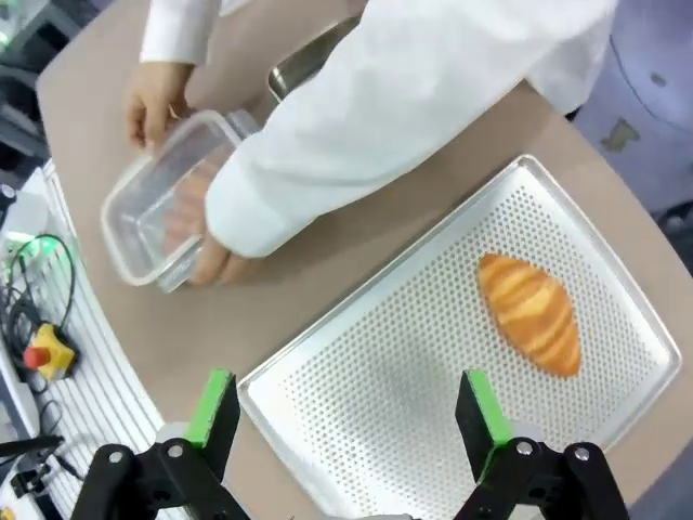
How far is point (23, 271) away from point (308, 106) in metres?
0.751

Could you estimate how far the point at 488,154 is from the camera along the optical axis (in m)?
0.405

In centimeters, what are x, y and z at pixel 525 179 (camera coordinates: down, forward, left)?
(-9.7, 39.2, -19.5)

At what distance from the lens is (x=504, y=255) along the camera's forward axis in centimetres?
35.5

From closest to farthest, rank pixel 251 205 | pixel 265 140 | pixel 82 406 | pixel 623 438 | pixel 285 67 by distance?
pixel 265 140, pixel 251 205, pixel 623 438, pixel 285 67, pixel 82 406

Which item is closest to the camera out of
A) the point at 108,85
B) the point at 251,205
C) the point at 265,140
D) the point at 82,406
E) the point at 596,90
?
the point at 265,140

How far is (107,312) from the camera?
1.461 ft

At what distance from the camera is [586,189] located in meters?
0.380

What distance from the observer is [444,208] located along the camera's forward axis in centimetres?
40.3

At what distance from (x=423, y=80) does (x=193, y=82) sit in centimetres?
41.0

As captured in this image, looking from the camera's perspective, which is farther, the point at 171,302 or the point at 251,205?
the point at 171,302

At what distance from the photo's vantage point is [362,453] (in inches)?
14.50

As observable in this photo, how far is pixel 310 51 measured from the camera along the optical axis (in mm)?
419

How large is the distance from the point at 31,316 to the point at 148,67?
0.586 metres

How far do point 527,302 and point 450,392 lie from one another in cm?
11.7

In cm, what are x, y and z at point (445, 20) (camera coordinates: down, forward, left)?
(-14.2, 18.9, -5.6)

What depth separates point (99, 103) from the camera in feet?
1.713

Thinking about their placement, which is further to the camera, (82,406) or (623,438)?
(82,406)

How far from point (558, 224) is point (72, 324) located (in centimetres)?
80.4

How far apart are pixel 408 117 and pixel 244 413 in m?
0.337

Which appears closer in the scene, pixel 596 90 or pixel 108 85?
pixel 108 85

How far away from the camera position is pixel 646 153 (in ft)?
3.978

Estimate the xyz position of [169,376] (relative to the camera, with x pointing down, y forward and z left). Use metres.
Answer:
(0.128, 0.417, 0.210)
